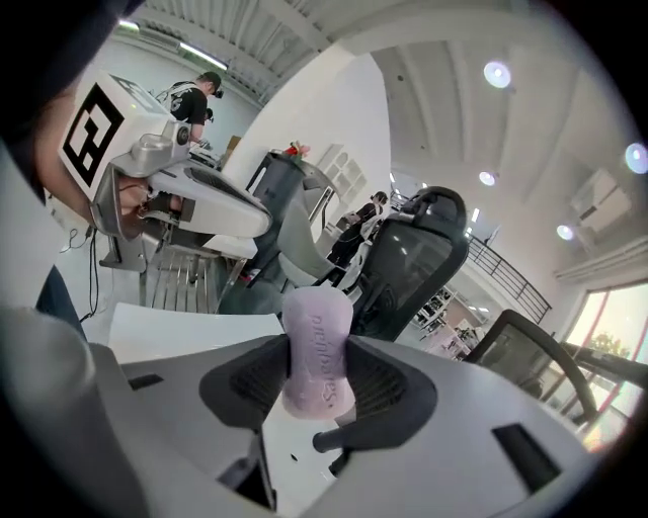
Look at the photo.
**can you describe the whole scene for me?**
a gripper with dark fingers is holding a pinkish bar over a white surface, seen through a wide fisheye lens. behind it is a bright room with white walls, office chairs and a couple of people in dark clothes. at the left there's another handheld device with a black and white marker on it, and a big window lets in light on the right.

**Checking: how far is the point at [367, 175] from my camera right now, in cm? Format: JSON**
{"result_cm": 274.4}

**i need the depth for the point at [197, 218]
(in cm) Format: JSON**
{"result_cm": 9.7}

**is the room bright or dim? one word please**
bright

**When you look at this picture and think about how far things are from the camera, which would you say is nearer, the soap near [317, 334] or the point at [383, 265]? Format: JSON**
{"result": "soap near [317, 334]"}

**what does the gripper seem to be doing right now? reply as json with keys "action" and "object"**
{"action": "holding", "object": "pink bar of soap"}

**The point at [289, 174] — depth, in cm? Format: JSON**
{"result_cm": 99.0}

